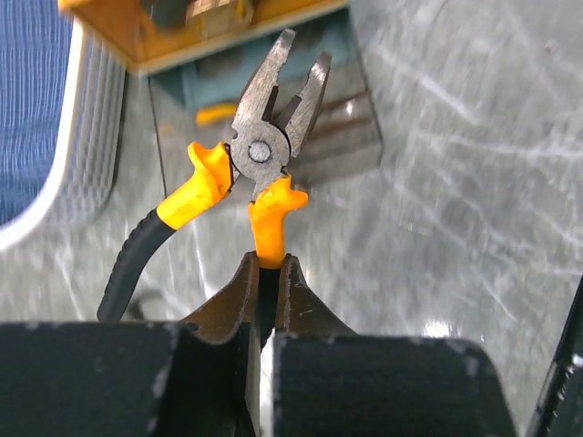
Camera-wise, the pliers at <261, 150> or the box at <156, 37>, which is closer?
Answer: pliers
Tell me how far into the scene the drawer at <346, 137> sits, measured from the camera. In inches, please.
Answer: 12.0
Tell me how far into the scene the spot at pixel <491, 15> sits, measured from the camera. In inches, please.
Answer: 11.5
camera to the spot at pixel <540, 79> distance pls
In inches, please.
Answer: 10.9
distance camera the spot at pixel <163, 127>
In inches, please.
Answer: 13.5
